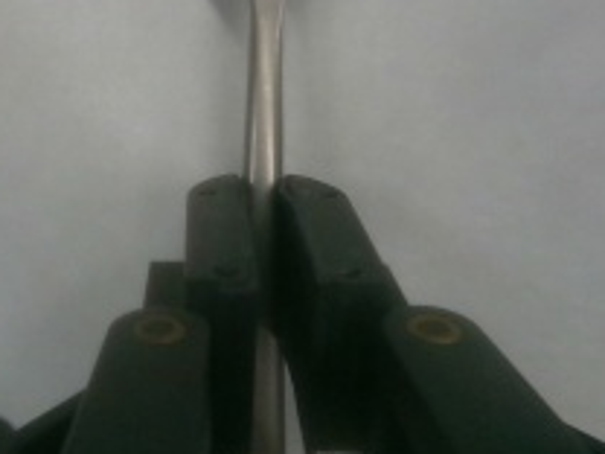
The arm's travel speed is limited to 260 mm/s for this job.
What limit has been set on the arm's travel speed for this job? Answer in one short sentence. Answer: The arm's travel speed is limited to 260 mm/s.
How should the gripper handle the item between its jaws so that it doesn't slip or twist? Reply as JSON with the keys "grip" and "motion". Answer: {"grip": "firm and centred between both jaws", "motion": "slow and steady, without sudden turns"}
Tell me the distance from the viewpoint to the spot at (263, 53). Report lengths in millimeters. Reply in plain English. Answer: About 107 mm.
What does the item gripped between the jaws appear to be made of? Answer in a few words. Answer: Shiny, silvery metal.
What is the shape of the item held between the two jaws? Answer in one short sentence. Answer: It is long, narrow and mostly straight, like a handle.
